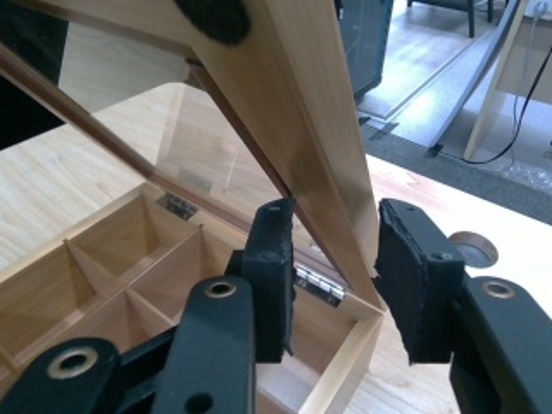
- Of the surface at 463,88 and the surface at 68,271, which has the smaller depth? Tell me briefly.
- The surface at 68,271, I think.
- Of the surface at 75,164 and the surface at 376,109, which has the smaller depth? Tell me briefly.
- The surface at 75,164, I think.
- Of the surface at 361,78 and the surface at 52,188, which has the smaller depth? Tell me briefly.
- The surface at 52,188, I think.
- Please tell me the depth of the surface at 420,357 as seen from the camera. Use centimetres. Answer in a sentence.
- I'd say 7.7 cm.
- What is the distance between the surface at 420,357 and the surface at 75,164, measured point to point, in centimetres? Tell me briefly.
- Roughly 50.4 cm.
